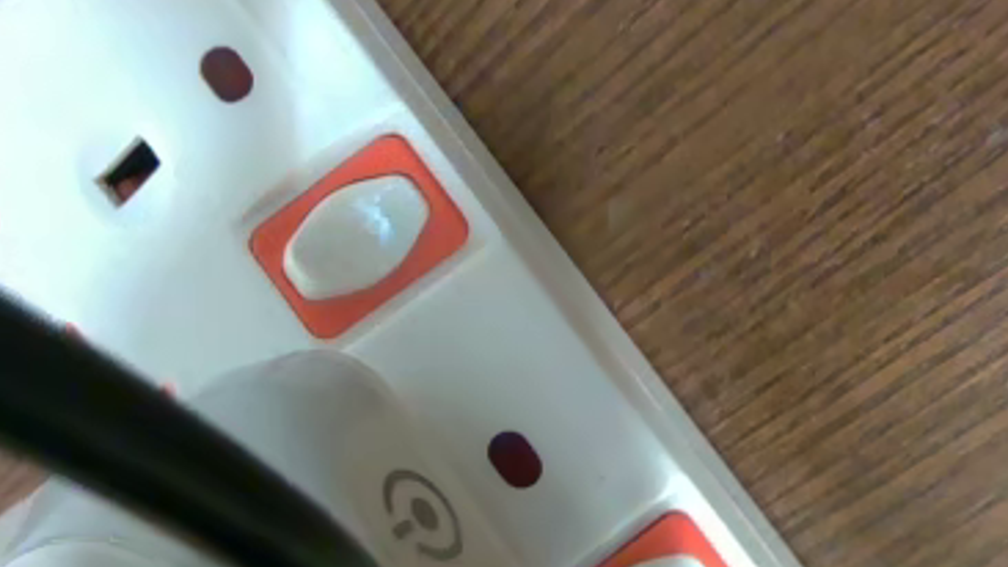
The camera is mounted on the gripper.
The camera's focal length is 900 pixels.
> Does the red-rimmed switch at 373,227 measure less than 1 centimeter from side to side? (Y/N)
N
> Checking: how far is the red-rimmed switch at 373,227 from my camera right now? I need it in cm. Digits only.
10.1
